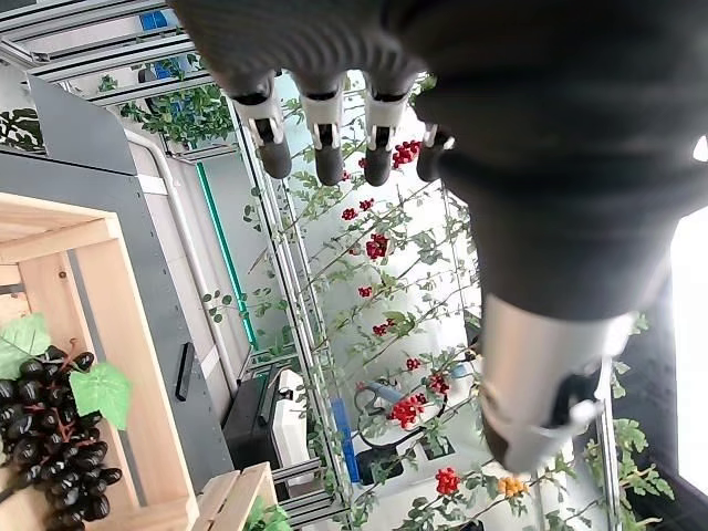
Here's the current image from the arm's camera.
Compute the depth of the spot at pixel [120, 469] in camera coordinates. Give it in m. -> 0.35 m.
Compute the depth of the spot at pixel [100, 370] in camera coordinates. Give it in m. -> 0.34 m.
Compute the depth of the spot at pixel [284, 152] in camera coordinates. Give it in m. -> 0.16 m.
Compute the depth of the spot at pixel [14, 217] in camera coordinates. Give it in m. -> 0.29 m.
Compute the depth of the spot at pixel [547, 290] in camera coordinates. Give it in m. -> 0.06 m.
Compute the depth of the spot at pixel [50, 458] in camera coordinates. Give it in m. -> 0.31 m.
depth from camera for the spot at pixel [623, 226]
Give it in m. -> 0.05 m.
